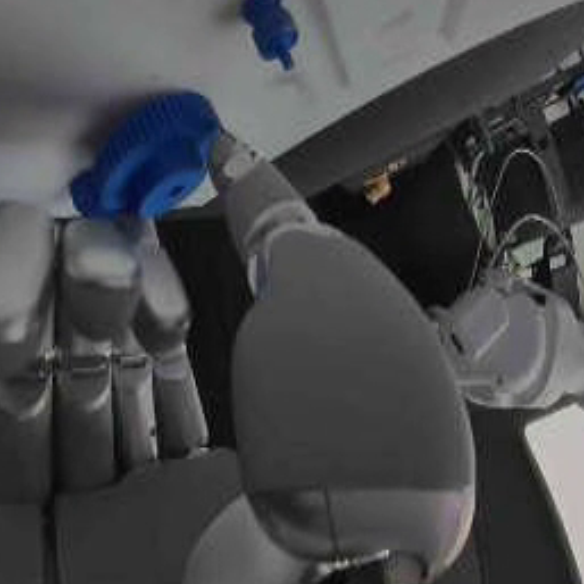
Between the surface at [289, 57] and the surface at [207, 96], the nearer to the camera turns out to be the surface at [289, 57].
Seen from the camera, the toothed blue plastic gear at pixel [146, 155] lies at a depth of 4.1 in.
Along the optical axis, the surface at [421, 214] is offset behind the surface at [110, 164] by 89.0 in.
